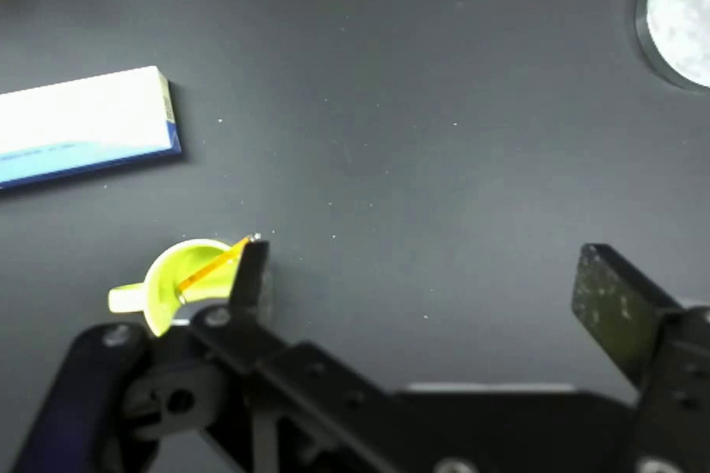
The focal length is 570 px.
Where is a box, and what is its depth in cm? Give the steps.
Pixel: (23, 137)
Opposite edges: (37, 88), (54, 176)
Span in the image = sqrt((54 - 37)^2 + (176 - 88)^2) = 90 px
True span: about 7.6 cm
Depth = focal length * true span / span in the image = 570 * 7.6 / 90 = 48.1 cm
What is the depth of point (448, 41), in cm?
54.3
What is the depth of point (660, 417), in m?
0.080
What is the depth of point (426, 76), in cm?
54.1
